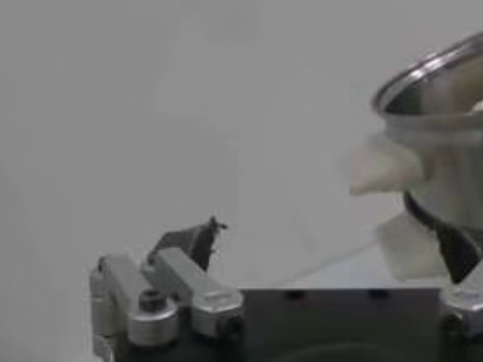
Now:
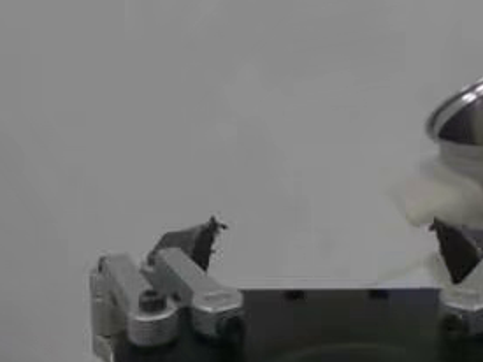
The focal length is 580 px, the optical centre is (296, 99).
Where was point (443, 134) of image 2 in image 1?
[389, 109]
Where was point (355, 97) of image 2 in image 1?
[318, 78]
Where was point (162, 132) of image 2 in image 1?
[126, 116]
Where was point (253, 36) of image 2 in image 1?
[215, 19]
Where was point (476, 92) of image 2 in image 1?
[424, 68]
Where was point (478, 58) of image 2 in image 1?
[438, 38]
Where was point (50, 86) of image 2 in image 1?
[11, 73]
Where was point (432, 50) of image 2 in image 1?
[393, 30]
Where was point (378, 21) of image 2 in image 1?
[338, 3]
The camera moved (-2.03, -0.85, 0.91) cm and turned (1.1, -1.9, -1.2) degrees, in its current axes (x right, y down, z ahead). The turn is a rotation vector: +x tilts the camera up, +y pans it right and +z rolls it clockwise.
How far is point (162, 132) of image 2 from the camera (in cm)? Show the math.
Same point in image 1: (126, 116)
Lens distortion: small
With the camera's turn undone = (126, 116) rotated by (-1.1, 1.9, 1.2) degrees = (146, 124)
Disparity in x = 146 - 162 = -16 px
Pixels from centre = 146 - 296 = -150 px
Depth = (focal length × move right - pixels from centre × move ahead) / disparity = (580 × (-2.03) - (-150) × 0.91) / (-16) = (-1177.4 - (-136.5)) / (-16) = -1040.9 / (-16) = 65.1 cm
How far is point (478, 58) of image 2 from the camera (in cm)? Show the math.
Same point in image 1: (438, 38)
Lens distortion: small
With the camera's turn undone = (438, 38) rotated by (-1.1, 1.9, 1.2) degrees = (459, 52)
Disparity in x = 459 - 478 = -19 px
Pixels from centre = 459 - 296 = 163 px
Depth = (focal length × move right - pixels from centre × move ahead) / disparity = (580 × (-2.03) - 163 × 0.91) / (-19) = (-1177.4 - 148.33) / (-19) = -1325.73 / (-19) = 69.8 cm
